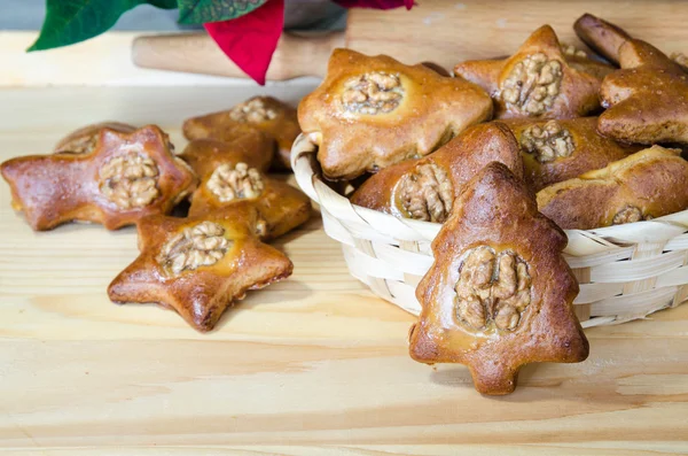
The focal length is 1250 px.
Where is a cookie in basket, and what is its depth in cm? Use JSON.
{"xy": [497, 287], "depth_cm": 43.7}
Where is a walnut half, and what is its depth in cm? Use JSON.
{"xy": [492, 290], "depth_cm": 43.7}
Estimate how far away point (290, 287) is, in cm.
54.1
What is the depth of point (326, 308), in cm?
52.5
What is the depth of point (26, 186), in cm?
57.9
